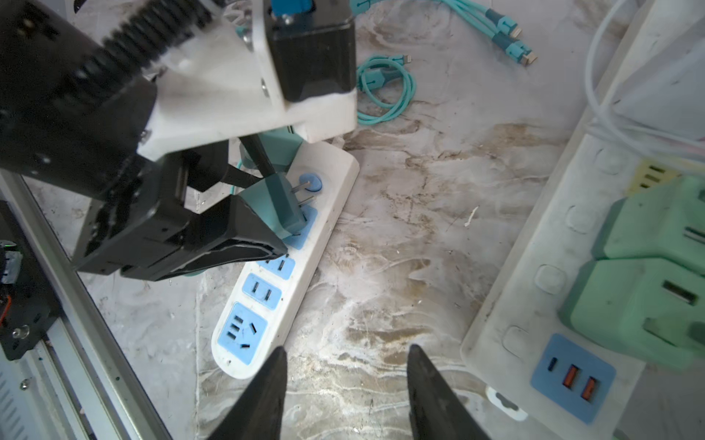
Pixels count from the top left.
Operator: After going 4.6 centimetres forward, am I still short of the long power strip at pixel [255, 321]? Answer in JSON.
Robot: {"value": true}
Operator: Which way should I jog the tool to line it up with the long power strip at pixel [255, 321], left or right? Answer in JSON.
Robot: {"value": "left"}
